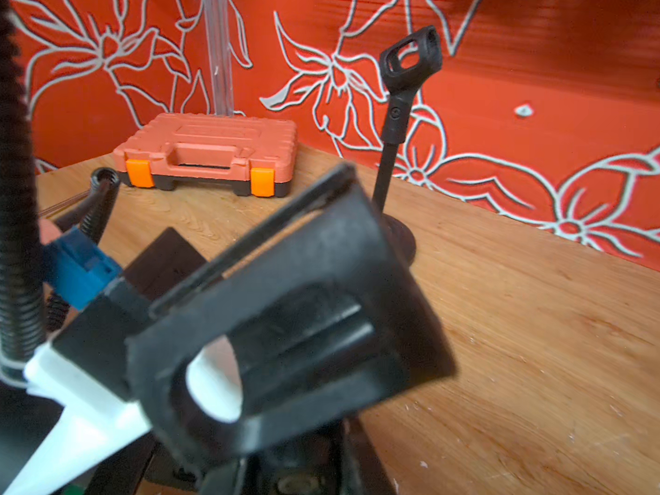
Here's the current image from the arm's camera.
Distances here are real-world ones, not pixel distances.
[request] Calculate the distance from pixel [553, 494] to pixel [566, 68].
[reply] 17.4 inches
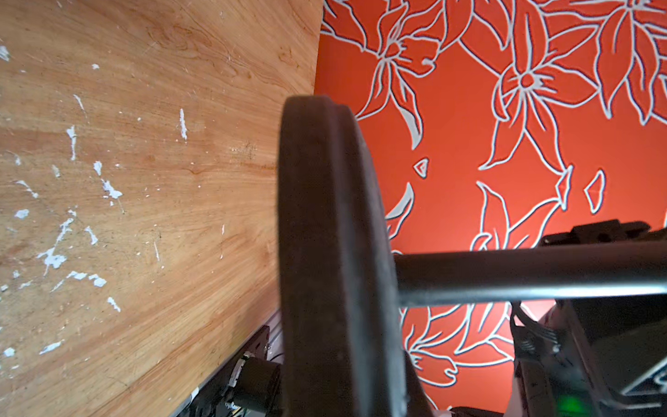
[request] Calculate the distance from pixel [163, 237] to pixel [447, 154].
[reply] 22.9 inches
